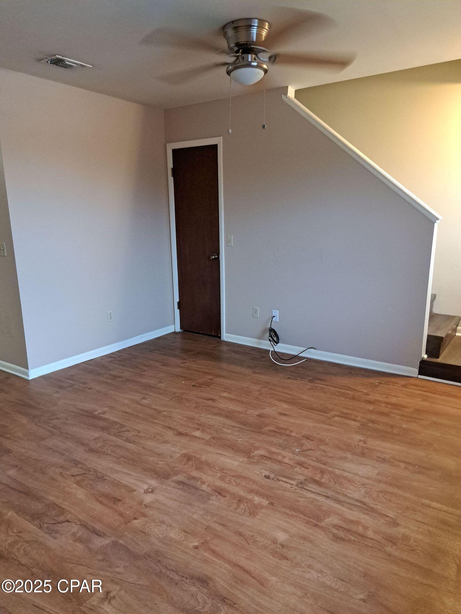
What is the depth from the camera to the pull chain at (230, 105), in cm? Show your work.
Edge pixels: (230, 77), (229, 134)
Actual size parallel to the image plane ~ 36.1 cm
Apparent size = sqrt((230 - 229)**2 + (134 - 77)**2) = 57 px
Focal length ~ 430 px
Distance = focal length * actual size / apparent size = 430 * 36.1 / 57 = 272.3 cm
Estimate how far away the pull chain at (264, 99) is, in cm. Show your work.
Edge pixels: (264, 75), (264, 129)
Actual size parallel to the image plane ~ 32.8 cm
Apparent size = 129 - 75 = 54 px
Distance = focal length * actual size / apparent size = 430 * 32.8 / 54 = 261.2 cm
